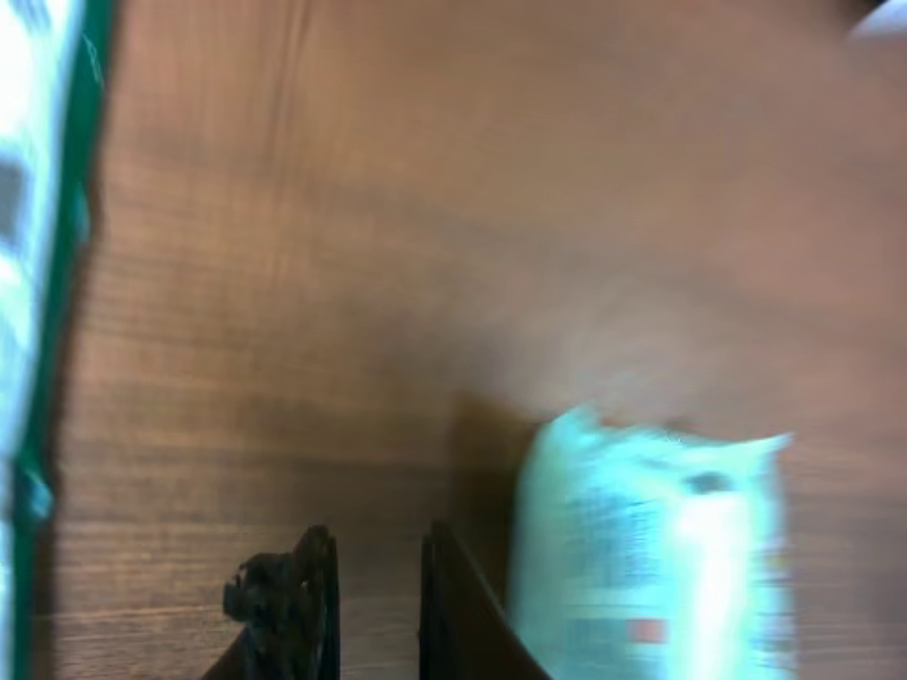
Question: The gripper must shift which way to line up with the package at pixel (650, 601), left or right?
Answer: Right.

Question: How far ahead of your fingertips is the package at pixel (650, 601), counting only the way the gripper faces? No need to be exact.
Answer: About 2 cm, forward only.

